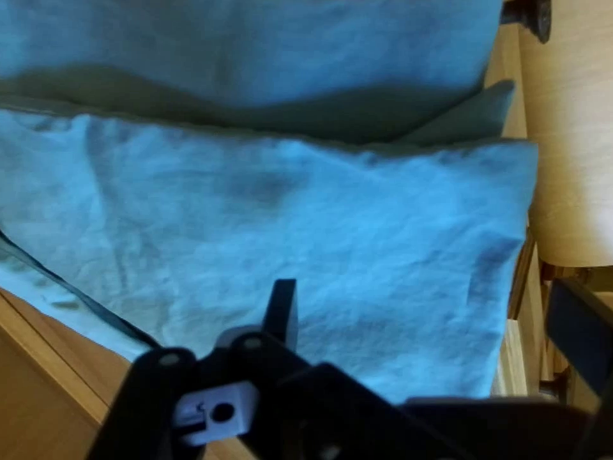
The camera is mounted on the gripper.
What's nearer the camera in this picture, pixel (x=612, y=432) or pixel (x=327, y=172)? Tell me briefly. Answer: Pixel (x=612, y=432) sits closer.
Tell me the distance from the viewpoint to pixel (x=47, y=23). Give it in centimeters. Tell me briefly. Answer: Around 16.1 cm.
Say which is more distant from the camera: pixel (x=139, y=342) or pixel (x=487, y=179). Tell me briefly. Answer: I think pixel (x=139, y=342).
